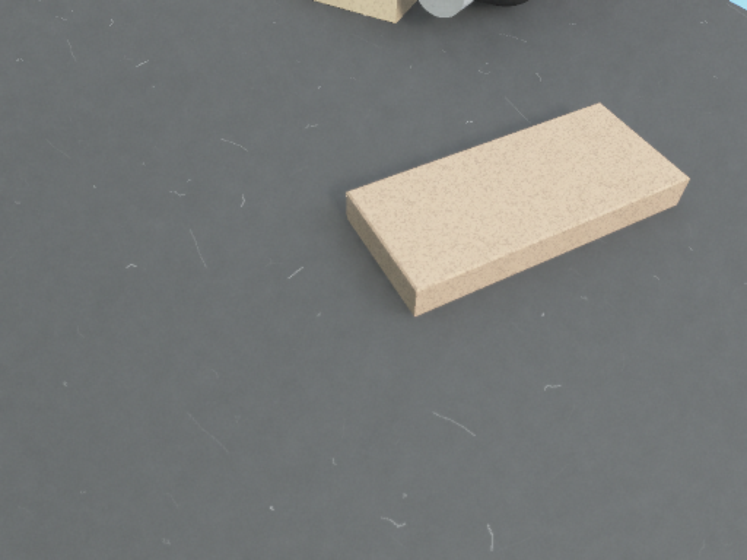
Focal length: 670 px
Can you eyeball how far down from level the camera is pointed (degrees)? ~51 deg
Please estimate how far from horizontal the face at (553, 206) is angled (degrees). ~0 deg
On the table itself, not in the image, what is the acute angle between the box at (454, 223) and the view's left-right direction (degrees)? ~27 deg
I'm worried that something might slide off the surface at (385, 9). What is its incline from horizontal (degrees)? ~90 deg
